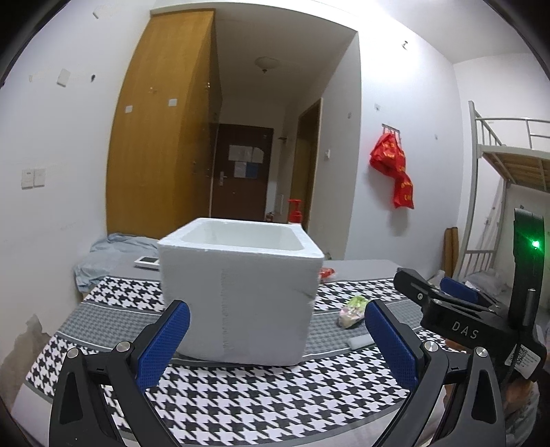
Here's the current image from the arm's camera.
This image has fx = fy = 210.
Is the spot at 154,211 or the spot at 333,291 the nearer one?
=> the spot at 333,291
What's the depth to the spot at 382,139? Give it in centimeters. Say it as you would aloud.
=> one hundred thirty-three centimetres
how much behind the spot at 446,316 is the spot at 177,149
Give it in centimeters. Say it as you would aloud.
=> one hundred fourteen centimetres
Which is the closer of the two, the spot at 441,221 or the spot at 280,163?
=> the spot at 441,221
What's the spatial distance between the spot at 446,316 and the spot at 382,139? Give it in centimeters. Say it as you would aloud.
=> one hundred sixty-three centimetres
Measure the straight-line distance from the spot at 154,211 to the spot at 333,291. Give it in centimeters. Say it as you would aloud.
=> one hundred thirty-two centimetres
